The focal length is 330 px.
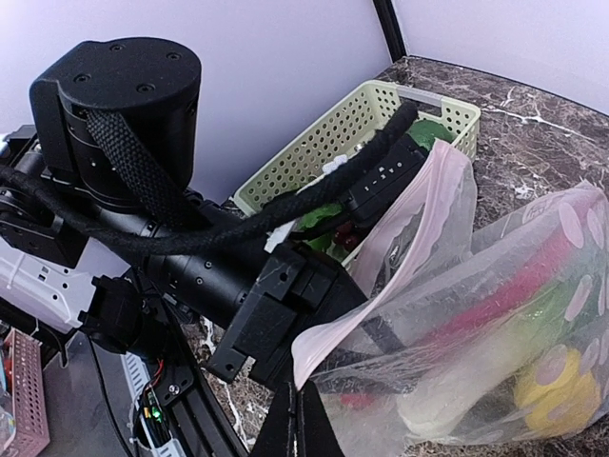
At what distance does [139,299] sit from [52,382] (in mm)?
393

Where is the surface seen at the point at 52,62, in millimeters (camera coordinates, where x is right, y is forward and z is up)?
(-359, 344, 247)

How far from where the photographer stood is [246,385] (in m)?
0.35

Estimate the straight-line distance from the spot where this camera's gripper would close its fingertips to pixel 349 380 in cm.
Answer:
7.0

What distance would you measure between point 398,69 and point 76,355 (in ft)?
2.93

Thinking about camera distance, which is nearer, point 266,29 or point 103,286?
point 103,286

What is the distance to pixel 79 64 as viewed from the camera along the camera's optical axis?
9.4cm

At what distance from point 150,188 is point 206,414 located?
0.34 m

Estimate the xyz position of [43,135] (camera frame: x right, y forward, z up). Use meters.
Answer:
(-0.110, 0.108, 0.041)

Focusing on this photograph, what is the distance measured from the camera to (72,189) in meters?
0.13

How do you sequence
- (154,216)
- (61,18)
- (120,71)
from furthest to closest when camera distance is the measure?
(61,18), (154,216), (120,71)

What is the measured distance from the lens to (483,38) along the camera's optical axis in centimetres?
47.6

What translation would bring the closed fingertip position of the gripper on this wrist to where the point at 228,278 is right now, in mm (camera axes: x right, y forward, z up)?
(-31, 51, 30)

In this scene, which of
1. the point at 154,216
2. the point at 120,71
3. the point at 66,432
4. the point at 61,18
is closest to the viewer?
the point at 120,71

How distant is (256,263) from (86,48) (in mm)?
122

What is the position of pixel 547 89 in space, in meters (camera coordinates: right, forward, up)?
(0.459, 0.432, 0.255)

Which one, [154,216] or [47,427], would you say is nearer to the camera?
[154,216]

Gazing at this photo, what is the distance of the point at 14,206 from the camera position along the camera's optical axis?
0.420 feet

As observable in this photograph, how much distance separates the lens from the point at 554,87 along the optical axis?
41.6 centimetres

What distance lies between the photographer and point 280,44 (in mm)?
541

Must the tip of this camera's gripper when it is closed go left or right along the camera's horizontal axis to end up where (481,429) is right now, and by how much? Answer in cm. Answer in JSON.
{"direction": "right", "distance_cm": 15.4}

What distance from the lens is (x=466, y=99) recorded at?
487 mm

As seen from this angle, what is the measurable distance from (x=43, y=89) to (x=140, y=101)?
4.7 centimetres

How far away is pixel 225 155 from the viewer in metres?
0.59

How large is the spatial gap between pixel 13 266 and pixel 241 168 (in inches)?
17.35

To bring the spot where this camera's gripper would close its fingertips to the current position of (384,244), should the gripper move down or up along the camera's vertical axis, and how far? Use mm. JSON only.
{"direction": "up", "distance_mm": 45}
